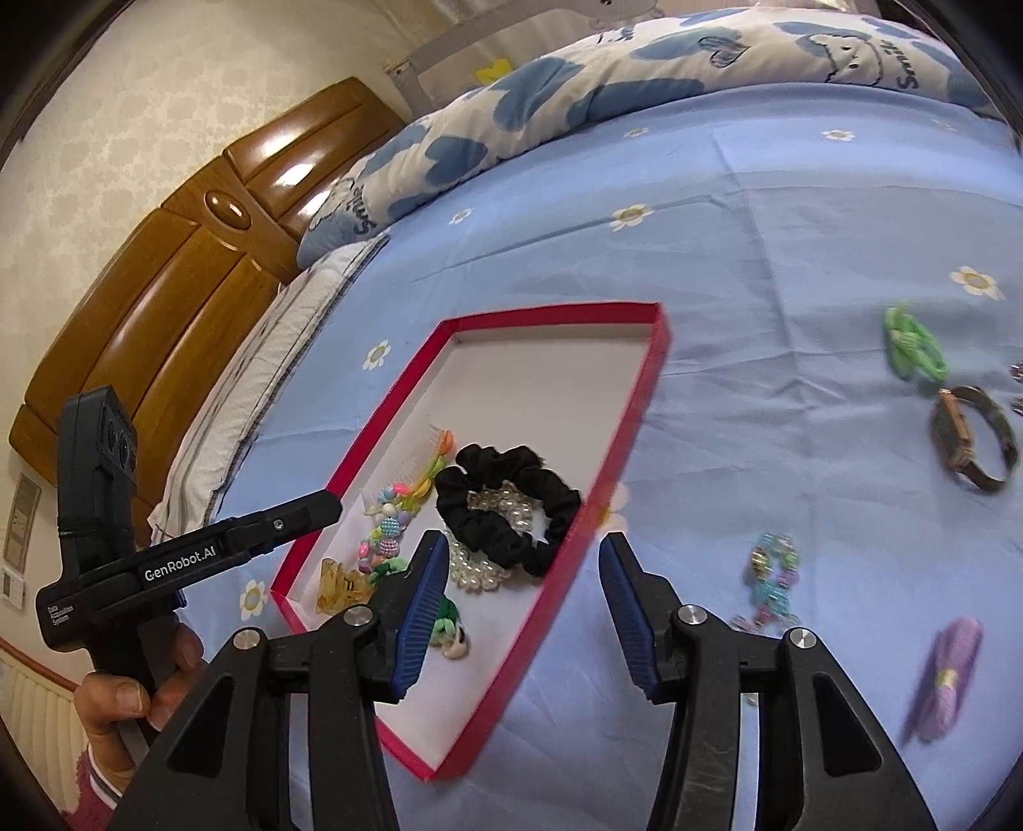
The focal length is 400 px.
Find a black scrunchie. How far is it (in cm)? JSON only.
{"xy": [484, 532], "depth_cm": 18.9}
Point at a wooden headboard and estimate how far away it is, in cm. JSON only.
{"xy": [208, 252], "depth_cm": 72.9}
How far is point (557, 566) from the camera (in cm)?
16.2
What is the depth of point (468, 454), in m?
0.219
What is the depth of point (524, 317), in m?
0.296
